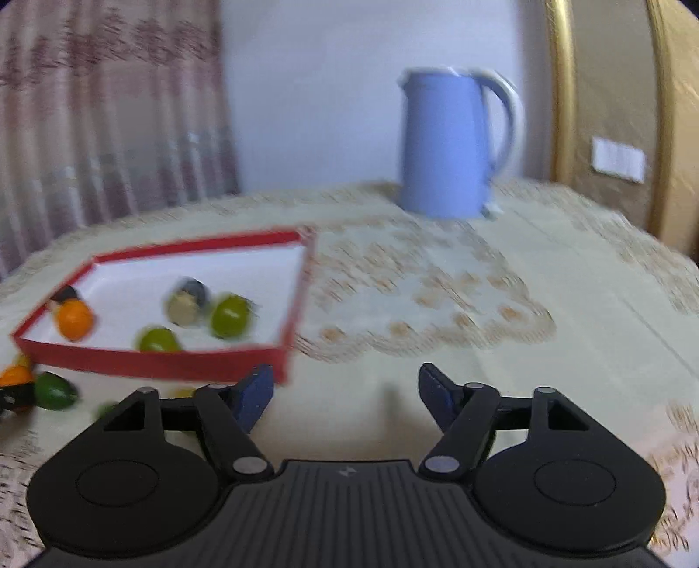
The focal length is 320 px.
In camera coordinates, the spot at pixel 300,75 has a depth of 39 inches.
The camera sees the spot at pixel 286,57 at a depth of 38 inches.
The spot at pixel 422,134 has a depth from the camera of 17 inches.
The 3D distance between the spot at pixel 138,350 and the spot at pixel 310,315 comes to 6 inches.
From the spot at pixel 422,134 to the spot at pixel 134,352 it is 17 inches.
